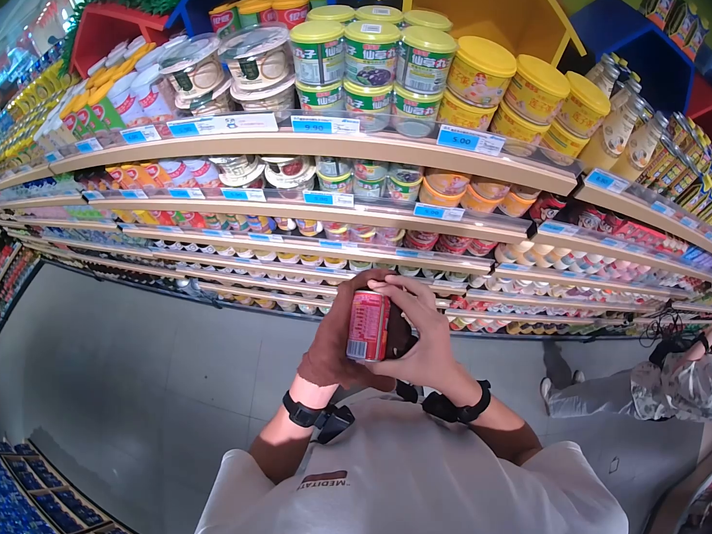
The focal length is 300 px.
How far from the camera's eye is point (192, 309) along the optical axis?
5.414 feet

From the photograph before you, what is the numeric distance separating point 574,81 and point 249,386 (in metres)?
1.749

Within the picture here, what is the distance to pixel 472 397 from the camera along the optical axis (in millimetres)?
374

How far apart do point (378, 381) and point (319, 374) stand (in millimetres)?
103

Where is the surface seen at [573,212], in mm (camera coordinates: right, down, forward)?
(478, -120, 517)

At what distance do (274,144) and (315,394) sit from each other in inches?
15.48

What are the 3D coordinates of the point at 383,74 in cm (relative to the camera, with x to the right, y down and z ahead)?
(3.4, -23.2, 30.4)

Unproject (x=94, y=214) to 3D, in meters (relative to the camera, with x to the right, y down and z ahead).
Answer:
(-0.905, -0.182, 0.715)

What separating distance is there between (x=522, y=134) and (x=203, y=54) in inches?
17.80

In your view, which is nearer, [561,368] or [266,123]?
[266,123]

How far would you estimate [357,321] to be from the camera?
14.45 inches

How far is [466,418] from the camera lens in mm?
380

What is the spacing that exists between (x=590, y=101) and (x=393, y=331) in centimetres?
43.0

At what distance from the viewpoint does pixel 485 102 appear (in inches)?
12.21

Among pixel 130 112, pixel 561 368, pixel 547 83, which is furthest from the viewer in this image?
pixel 561 368

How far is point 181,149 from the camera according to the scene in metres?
0.461

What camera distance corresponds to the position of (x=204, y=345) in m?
1.558

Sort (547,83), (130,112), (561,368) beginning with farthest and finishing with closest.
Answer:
(561,368) → (130,112) → (547,83)

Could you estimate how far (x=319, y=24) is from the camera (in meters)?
0.265

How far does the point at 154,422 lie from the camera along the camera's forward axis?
1.189 metres

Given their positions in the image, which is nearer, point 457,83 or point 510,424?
point 457,83

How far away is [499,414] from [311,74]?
53.9 centimetres

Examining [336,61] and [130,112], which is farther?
[130,112]
